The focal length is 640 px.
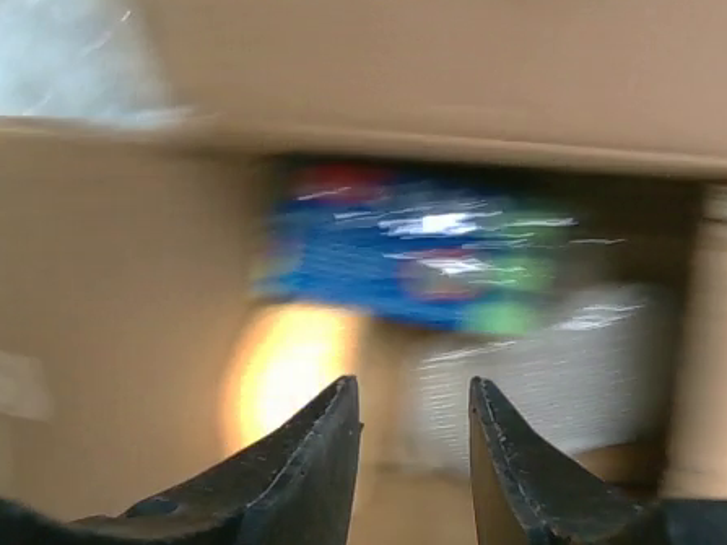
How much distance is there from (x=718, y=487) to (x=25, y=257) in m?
0.205

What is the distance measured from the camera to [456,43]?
178mm

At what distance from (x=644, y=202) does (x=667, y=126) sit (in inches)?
3.55

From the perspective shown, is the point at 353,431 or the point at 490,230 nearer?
the point at 353,431

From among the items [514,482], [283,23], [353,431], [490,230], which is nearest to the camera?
[514,482]

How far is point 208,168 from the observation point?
244mm

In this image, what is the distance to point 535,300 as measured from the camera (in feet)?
0.837

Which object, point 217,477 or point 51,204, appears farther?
point 51,204

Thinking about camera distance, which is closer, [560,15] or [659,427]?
[560,15]

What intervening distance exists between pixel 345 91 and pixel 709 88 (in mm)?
100

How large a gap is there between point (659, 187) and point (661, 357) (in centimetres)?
6.8

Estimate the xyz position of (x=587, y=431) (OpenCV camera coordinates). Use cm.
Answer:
(8.9, 6.3, 24.2)

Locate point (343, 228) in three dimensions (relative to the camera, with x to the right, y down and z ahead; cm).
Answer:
(-0.7, -1.7, 26.3)

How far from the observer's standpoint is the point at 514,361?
254mm

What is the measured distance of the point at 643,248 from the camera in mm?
247

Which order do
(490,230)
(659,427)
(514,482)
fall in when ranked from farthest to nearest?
(490,230)
(659,427)
(514,482)

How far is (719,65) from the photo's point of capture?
0.527 ft

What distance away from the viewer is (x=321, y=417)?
0.379 ft

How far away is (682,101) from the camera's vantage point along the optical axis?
0.537ft

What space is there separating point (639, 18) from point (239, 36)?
0.366ft

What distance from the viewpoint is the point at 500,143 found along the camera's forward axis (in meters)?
0.179

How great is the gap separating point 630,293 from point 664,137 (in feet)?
0.312

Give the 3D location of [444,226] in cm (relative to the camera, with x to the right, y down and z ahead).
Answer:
(3.3, -1.8, 26.1)
